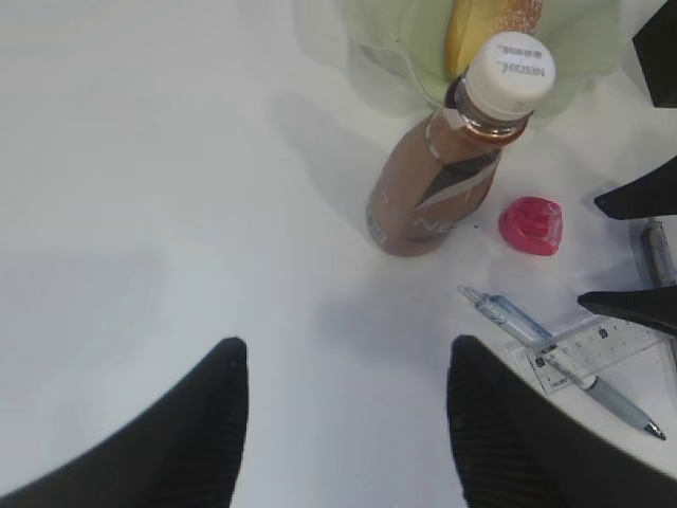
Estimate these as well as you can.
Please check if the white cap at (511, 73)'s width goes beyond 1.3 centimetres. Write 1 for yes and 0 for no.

1

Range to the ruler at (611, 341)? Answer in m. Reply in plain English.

Measured from the camera, the ruler at (611, 341) is 0.337 metres away.

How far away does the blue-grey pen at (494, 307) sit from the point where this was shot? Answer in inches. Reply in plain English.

In camera coordinates, the blue-grey pen at (494, 307) has a depth of 13.2 inches.

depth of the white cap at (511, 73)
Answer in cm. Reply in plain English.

The white cap at (511, 73) lies at roughly 20.0 centimetres from the camera.

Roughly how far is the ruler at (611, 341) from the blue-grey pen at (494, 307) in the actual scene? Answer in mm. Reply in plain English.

The ruler at (611, 341) and the blue-grey pen at (494, 307) are 78 millimetres apart.

